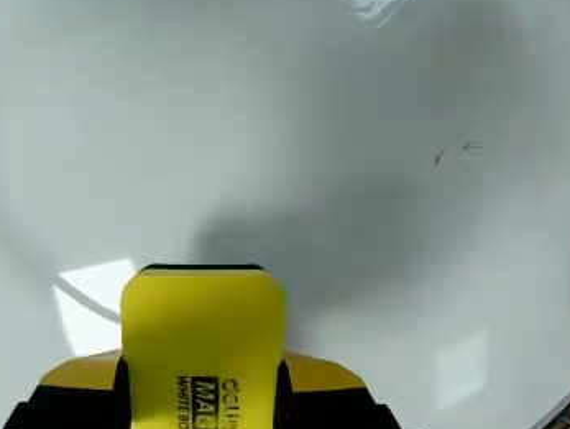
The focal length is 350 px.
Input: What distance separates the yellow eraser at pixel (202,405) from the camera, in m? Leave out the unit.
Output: 0.087
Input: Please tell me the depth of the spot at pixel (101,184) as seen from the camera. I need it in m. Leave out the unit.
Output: 0.153
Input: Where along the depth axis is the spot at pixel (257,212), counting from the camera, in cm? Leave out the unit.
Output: 16.8
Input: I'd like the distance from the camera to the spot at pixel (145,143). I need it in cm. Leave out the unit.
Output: 15.8
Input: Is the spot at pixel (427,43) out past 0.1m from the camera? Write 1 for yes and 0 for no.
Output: 1
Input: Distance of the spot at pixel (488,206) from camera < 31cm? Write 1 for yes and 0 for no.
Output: 1
